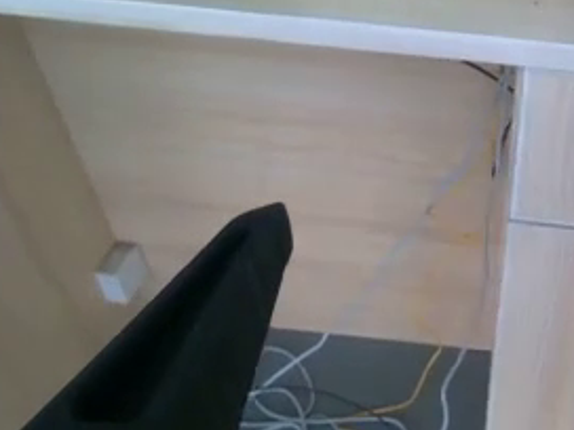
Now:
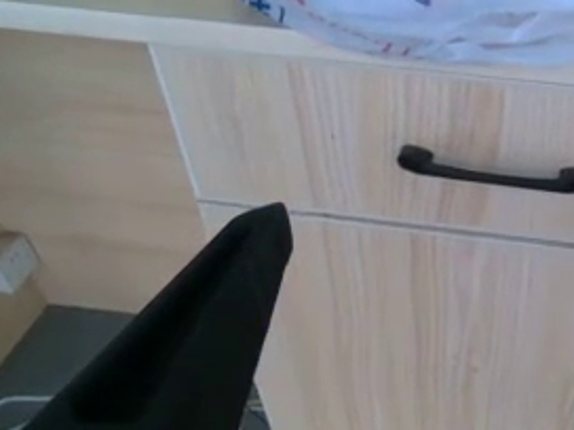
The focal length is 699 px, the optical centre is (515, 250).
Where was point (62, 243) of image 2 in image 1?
[175, 253]
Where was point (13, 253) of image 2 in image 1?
[128, 264]
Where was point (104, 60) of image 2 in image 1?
[257, 71]
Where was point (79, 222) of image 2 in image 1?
[197, 232]
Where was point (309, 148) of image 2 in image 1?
out of view
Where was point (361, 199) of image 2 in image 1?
out of view
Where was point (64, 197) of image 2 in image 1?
[187, 207]
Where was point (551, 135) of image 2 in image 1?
out of view
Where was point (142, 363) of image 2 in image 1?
on the gripper
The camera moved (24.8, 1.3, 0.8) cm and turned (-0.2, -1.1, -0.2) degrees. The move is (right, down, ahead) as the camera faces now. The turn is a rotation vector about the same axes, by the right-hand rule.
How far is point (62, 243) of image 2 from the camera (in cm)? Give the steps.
In image 1: (175, 253)
Lens distortion: too large to triangulate
Depth by eye ≈ 132.4 cm
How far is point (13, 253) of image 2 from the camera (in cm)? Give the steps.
In image 1: (128, 264)
Lens distortion: too large to triangulate
Depth by eye ≈ 129.0 cm
